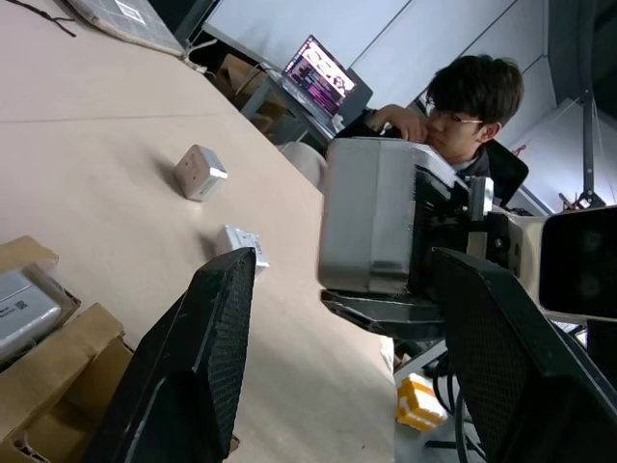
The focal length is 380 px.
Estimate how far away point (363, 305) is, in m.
0.117
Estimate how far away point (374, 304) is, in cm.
11.9
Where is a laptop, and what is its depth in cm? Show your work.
Pixel: (315, 79)
Opposite edges: (293, 57), (341, 103)
Apparent size = √((341 - 293)² + (103 - 57)²) = 66 px
Physical size ≈ 28.3 cm
Distance from the camera = focal length · physical size / apparent size = 380 · 28.3 / 66 = 162.9 cm
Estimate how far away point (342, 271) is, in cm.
10.3
